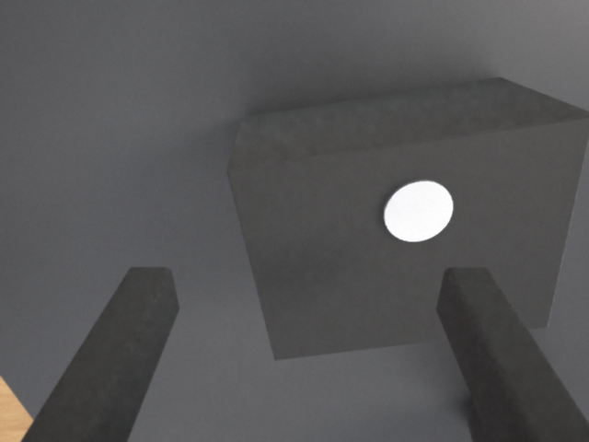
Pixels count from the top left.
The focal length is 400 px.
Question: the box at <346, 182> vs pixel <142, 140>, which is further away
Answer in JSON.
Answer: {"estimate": "pixel <142, 140>"}

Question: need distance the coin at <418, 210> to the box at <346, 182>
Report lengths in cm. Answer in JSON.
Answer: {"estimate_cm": 2.5}

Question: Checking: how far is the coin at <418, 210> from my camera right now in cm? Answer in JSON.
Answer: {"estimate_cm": 12.8}

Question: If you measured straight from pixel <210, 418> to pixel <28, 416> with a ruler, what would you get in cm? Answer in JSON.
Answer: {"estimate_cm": 184.8}

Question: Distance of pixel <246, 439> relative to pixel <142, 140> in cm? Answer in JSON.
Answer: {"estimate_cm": 22.7}

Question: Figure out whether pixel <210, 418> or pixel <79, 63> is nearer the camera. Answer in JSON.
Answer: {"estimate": "pixel <79, 63>"}

